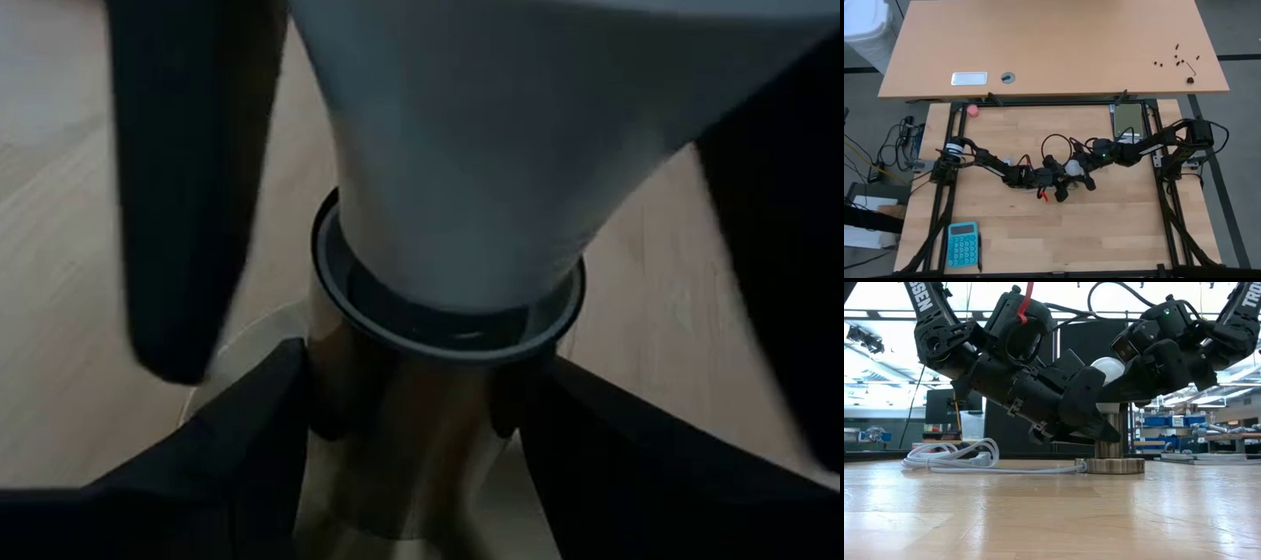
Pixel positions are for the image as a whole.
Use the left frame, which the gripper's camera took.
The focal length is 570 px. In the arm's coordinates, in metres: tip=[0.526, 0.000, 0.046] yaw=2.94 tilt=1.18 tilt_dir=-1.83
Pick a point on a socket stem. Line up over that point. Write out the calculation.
Socket stem: pixel (408, 461)
Where the gripper would land: (378, 477)
Error right in the picture ≈ -0.003 m
Error up in the picture ≈ -0.020 m (as if seen from straight overhead; perspective puts the point's pixel above the landing spot)
Picture right, in the arm's axes = (cos(yaw), sin(yaw)) = (cos(2.94), sin(2.94)) = (-0.980, 0.200)
Picture up, in the arm's axes = (-sin(yaw), cos(yaw)) = (-0.200, -0.980)
Move = error right × picture right + error up × picture up = -0.003 × (-0.980, 0.200) + (-0.020) × (-0.200, -0.980) = (0.007, 0.019) m
Goal = tip + move = (0.526, 0.000) + (0.007, 0.019) = (0.533, 0.019) m
Distance to move = √(0.007² + 0.019²) = 0.02025 m
Lined up already (within 0.02 m)? 0.02025 ≥ 0.02, so no
